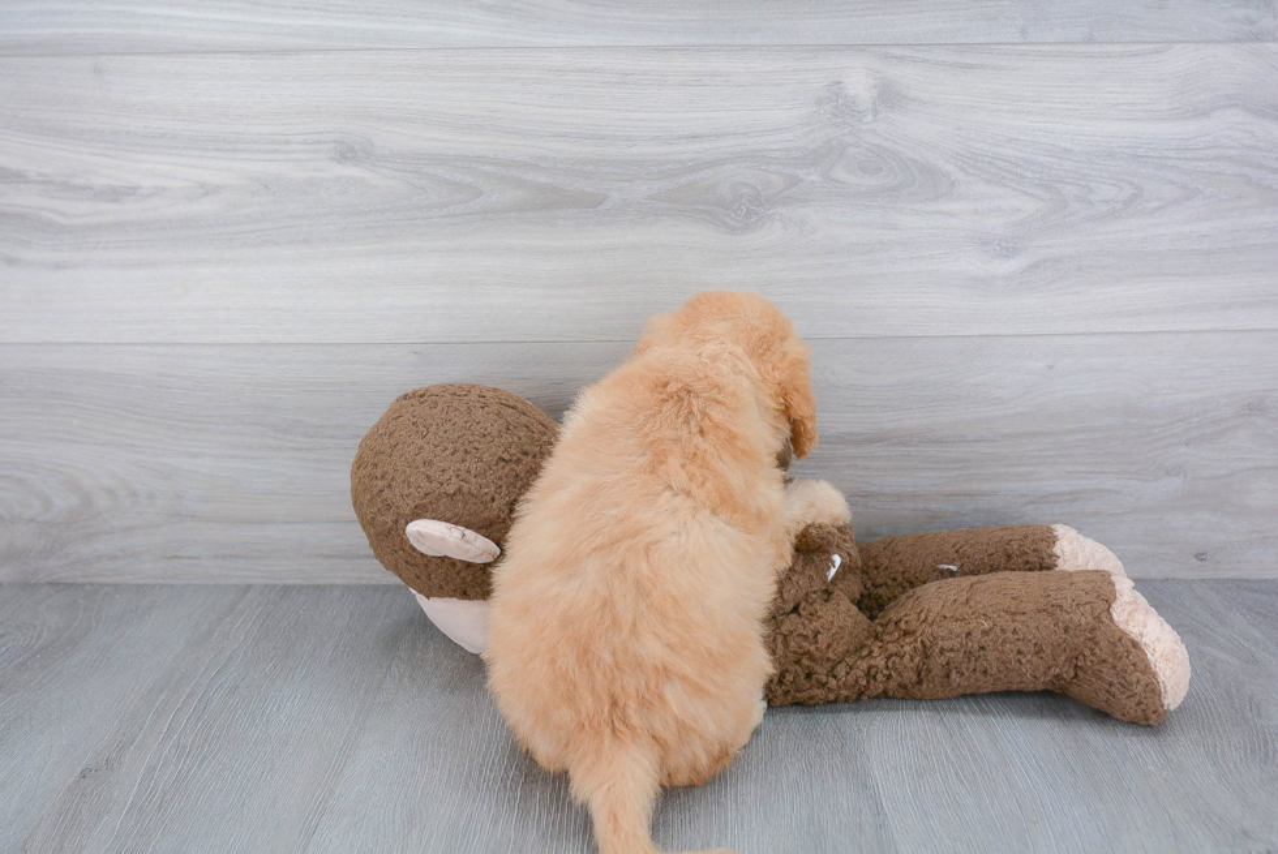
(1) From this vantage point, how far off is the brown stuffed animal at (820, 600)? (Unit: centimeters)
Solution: 87.6 centimeters
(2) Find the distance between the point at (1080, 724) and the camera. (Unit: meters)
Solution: 0.846 meters
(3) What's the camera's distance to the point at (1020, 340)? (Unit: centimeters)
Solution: 98.0 centimeters
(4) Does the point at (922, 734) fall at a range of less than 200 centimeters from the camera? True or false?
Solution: true
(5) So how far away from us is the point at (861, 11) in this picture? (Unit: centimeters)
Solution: 91.6 centimeters
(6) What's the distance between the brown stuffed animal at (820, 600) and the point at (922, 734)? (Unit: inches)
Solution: 4.8 inches
